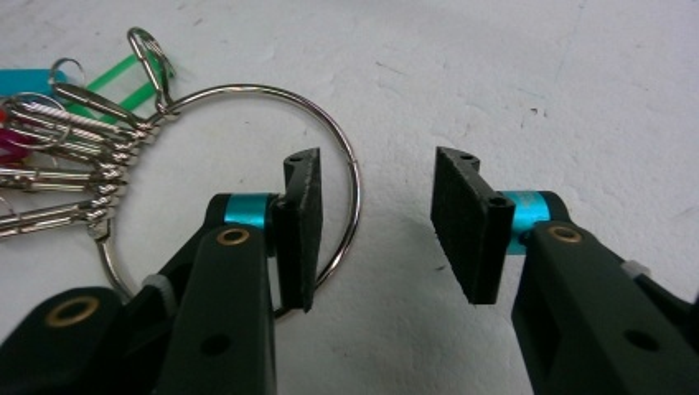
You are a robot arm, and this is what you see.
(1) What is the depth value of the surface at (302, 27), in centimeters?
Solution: About 15 centimeters
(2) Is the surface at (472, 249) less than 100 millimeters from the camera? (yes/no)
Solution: Yes
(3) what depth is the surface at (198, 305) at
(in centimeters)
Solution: About 6 centimeters
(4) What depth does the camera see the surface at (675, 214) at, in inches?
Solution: About 4 inches
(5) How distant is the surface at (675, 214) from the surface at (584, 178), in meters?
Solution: About 0.03 meters
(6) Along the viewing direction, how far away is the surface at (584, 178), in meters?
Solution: About 0.12 meters
